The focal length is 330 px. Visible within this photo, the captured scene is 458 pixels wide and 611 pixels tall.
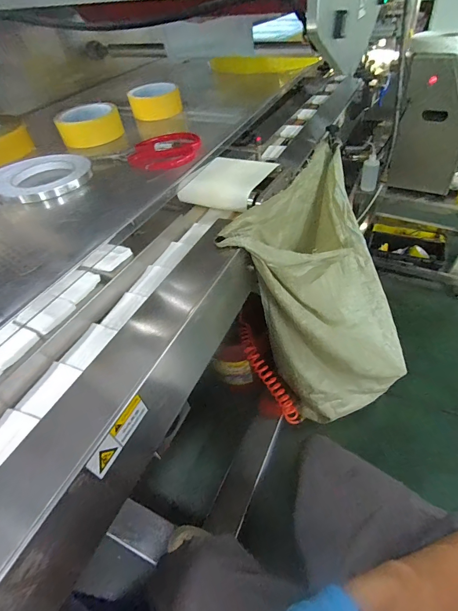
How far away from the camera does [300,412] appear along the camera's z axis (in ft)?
4.200

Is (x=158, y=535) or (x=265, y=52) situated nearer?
(x=265, y=52)

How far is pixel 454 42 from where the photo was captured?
1.080 metres

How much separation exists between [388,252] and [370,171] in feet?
1.594

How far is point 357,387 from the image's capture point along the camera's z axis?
1.119 m

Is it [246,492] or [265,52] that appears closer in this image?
[265,52]

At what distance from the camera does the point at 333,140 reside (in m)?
1.077

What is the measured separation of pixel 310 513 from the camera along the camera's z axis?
0.649 m

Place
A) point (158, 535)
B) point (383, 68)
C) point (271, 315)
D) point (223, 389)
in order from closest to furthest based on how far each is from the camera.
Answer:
1. point (271, 315)
2. point (158, 535)
3. point (223, 389)
4. point (383, 68)

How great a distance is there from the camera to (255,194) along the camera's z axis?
0.780 m

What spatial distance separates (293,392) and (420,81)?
4.129 feet

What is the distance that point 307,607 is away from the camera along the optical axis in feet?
1.021

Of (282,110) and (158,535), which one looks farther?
(282,110)

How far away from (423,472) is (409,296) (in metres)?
0.865

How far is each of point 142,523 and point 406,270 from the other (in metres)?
1.628

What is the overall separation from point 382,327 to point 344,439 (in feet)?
1.504

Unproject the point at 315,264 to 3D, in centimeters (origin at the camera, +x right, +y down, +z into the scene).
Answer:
(21.9, -10.5, 81.5)

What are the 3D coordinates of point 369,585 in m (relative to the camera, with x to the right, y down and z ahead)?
(0.136, 0.269, 0.323)

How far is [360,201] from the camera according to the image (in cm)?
159.9

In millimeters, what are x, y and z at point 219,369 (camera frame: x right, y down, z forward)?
(-34, 246, 1299)

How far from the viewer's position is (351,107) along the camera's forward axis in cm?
140.6

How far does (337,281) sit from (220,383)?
59.6cm

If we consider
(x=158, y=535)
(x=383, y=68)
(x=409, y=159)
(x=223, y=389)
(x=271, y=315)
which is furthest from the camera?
(x=383, y=68)
